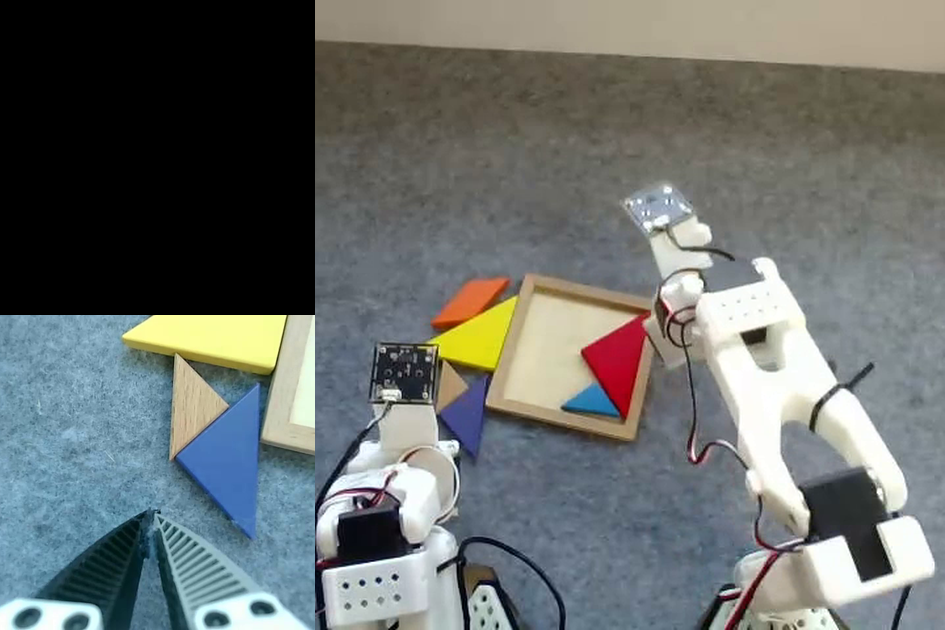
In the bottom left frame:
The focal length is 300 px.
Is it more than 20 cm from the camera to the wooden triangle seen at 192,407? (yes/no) no
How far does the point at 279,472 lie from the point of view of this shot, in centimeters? Looks like 12.8 cm.
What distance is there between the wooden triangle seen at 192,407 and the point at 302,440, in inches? About 1.9 in, straight-line.
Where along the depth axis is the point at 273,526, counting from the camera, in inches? Close to 5.0 in.
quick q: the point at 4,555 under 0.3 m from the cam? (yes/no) yes
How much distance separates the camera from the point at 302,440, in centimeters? The depth is 11.9 cm.
